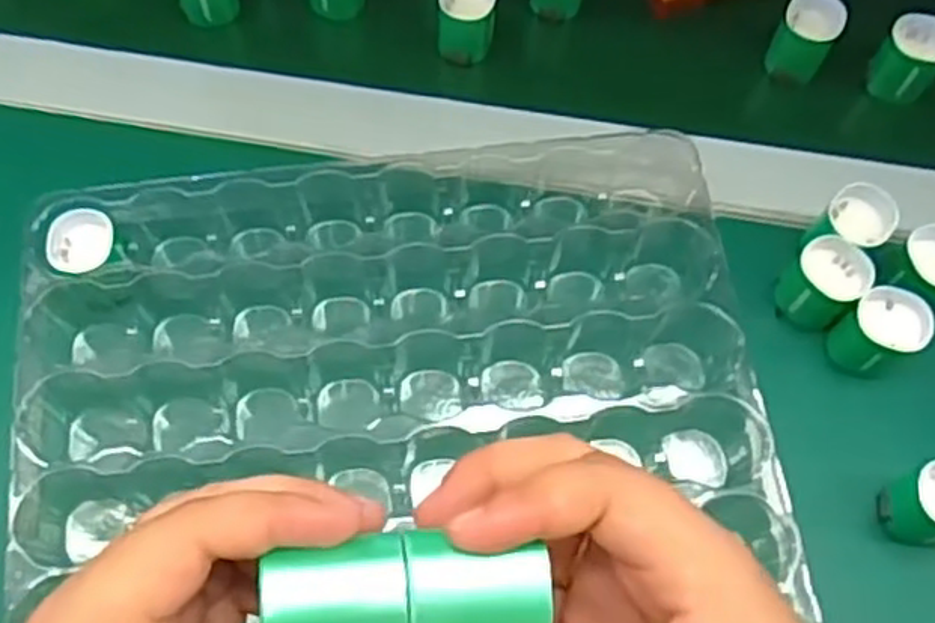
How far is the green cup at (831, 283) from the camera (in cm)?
40.7
